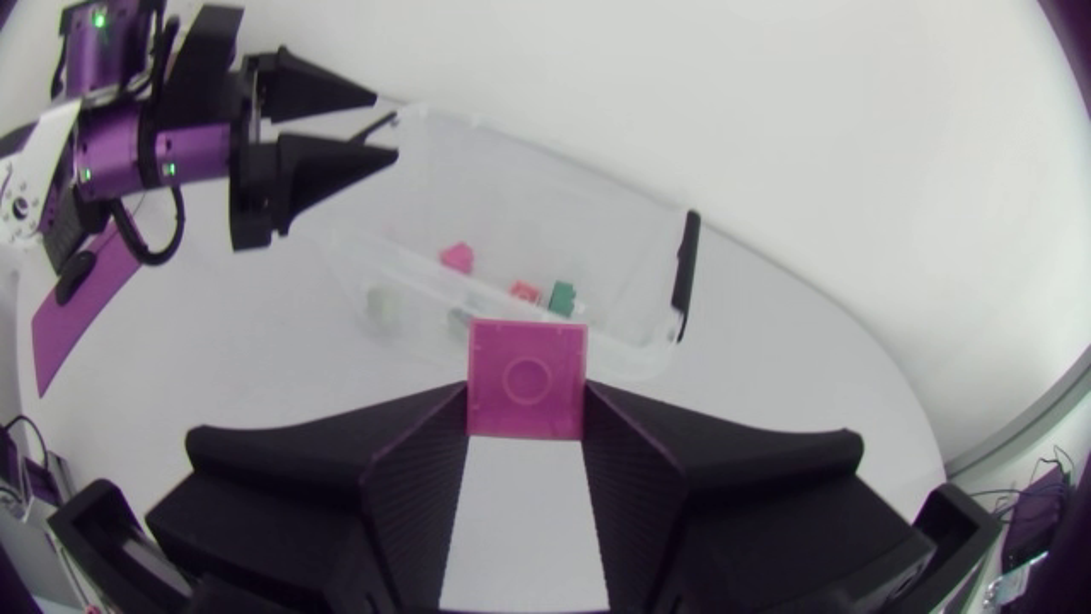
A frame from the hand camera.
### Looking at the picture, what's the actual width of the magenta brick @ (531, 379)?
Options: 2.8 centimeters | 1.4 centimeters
2.8 centimeters

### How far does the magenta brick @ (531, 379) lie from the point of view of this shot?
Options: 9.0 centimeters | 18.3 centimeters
9.0 centimeters

